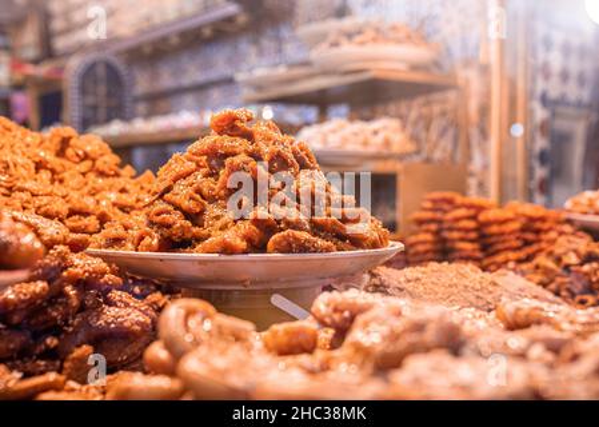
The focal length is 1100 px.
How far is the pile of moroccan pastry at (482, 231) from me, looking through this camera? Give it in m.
2.50 m
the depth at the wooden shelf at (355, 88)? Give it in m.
3.17 m
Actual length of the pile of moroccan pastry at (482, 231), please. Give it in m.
0.37 m
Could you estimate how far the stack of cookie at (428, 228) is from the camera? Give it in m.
2.55 m
